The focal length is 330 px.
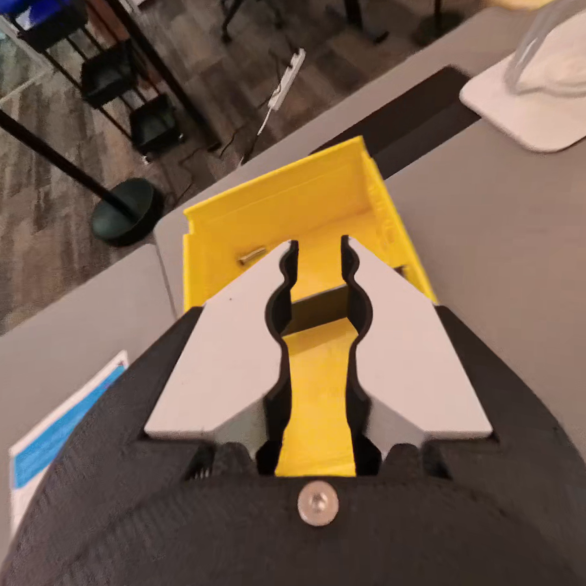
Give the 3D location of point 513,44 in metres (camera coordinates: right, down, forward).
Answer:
(0.315, -0.356, 0.421)

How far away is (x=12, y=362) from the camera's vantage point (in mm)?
564

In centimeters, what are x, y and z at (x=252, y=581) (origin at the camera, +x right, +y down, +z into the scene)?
(-0.5, 3.7, 4.5)

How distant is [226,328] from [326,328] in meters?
0.284

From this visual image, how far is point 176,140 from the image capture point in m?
1.868

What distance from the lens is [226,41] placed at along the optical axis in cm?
213.5

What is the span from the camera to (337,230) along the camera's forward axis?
41.2cm

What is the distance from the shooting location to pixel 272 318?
0.094 metres

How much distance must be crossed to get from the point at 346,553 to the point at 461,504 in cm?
1.9

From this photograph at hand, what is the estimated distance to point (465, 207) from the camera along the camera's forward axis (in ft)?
1.174

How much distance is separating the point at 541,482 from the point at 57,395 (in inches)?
23.16

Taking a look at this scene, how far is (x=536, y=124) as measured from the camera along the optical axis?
357 millimetres

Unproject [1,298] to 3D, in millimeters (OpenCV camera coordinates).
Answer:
(-1523, 15, 1886)

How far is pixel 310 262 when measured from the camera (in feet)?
1.338

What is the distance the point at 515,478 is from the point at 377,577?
1.16 inches

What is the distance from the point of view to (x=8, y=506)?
458mm

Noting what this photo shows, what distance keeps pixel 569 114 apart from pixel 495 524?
488mm
